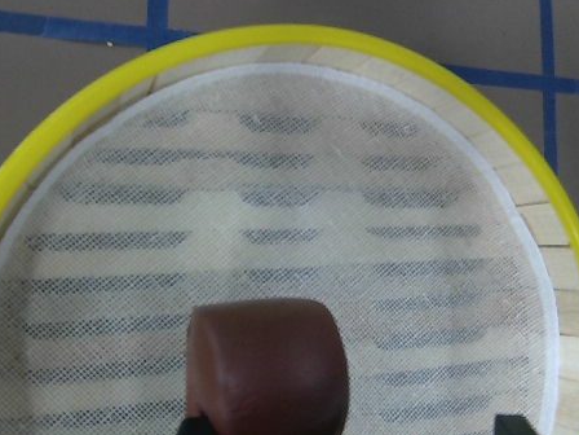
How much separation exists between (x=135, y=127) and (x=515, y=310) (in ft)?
0.54

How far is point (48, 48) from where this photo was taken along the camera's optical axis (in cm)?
27.7

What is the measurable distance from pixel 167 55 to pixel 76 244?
6.7cm

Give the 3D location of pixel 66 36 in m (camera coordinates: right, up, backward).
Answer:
(-0.103, 0.083, -0.280)

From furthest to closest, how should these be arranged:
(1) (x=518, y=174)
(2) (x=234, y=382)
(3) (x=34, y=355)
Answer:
(1) (x=518, y=174), (3) (x=34, y=355), (2) (x=234, y=382)

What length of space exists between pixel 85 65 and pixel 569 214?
22.0 centimetres

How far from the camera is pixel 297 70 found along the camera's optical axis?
21.2 cm

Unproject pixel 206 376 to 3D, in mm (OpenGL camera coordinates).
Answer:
(-21, -39, -148)

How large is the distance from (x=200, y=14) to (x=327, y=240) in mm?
148

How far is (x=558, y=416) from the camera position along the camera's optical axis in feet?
0.76

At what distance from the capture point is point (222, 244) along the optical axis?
21.2 centimetres

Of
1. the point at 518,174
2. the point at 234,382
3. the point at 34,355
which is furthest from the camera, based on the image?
the point at 518,174

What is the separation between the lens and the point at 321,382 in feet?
0.48

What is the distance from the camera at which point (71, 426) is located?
0.19 m

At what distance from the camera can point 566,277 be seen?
0.749 feet

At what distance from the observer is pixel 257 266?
0.705ft

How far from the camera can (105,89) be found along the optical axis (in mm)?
182

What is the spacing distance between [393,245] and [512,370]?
2.91 inches

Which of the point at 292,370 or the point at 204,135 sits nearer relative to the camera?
the point at 292,370

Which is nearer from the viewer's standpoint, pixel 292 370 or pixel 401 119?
pixel 292 370

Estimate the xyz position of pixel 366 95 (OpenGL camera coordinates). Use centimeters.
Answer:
(2.9, 4.6, -22.2)

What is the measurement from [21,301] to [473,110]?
165 millimetres

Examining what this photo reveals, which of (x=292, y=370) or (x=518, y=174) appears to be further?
(x=518, y=174)
